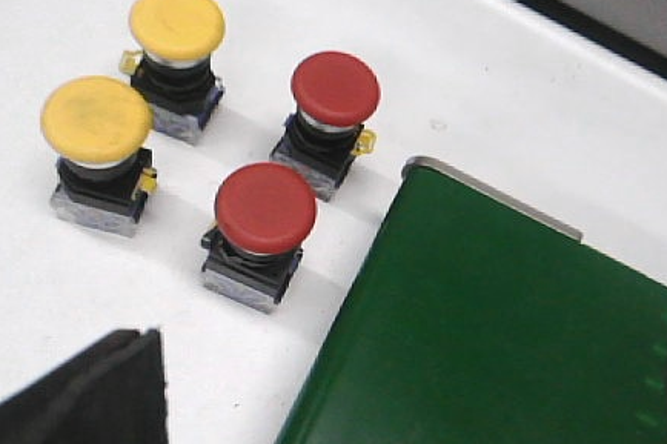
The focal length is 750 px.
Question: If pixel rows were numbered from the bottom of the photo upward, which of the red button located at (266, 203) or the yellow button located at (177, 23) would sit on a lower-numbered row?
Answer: the red button

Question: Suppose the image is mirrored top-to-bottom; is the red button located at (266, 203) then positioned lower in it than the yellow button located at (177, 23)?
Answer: no

